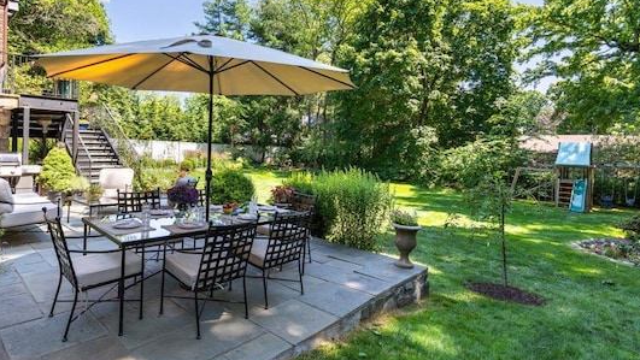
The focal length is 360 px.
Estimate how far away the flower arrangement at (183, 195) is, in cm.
356.4
